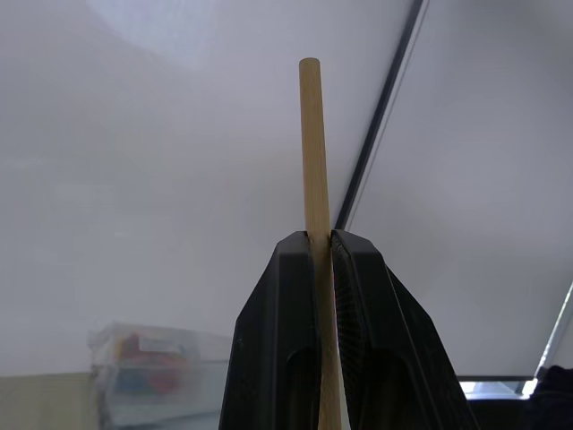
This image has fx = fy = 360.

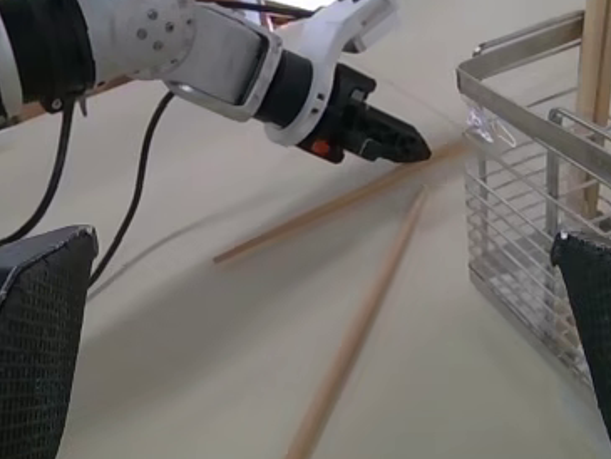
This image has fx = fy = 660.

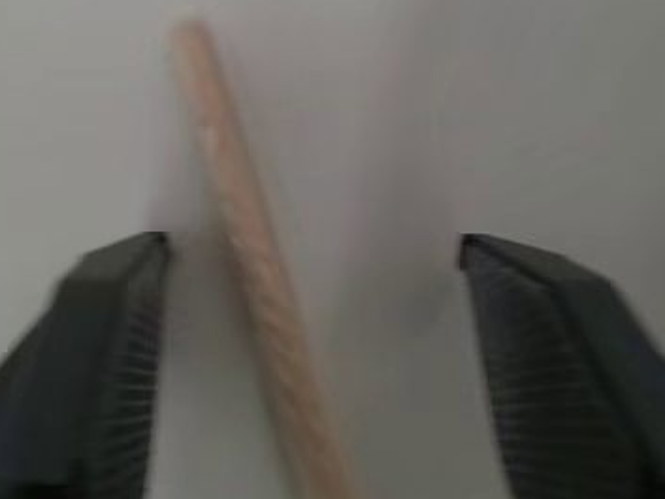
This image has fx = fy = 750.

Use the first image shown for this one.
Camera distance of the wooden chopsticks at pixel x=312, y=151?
In camera coordinates, the wooden chopsticks at pixel x=312, y=151 have a depth of 0.108 meters.
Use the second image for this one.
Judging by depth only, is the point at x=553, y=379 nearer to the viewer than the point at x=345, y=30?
Yes.
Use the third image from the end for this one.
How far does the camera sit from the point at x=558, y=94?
From where the picture was taken, the point at x=558, y=94 is about 0.843 meters away.
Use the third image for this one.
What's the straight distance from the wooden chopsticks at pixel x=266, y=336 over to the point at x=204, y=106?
The point at x=204, y=106 lies at a distance from the wooden chopsticks at pixel x=266, y=336 of about 0.033 meters.
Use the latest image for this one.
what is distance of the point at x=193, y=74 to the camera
From the lens, the point at x=193, y=74 is about 0.103 meters away.
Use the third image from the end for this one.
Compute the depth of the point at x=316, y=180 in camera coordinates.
From the lens, the point at x=316, y=180 is about 0.105 meters away.
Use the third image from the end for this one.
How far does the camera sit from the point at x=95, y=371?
The camera sees the point at x=95, y=371 at a depth of 0.470 meters.
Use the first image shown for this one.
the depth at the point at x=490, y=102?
Along the camera's viewing axis, the point at x=490, y=102 is 0.800 meters out.
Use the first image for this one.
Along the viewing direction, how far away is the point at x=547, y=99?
The camera depth at the point at x=547, y=99 is 0.837 meters.
